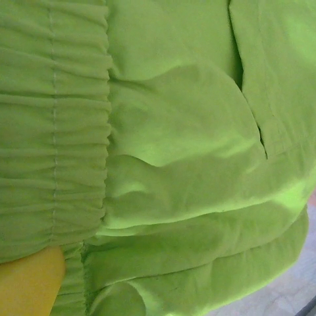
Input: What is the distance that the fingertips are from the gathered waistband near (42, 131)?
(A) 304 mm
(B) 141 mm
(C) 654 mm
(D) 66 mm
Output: D
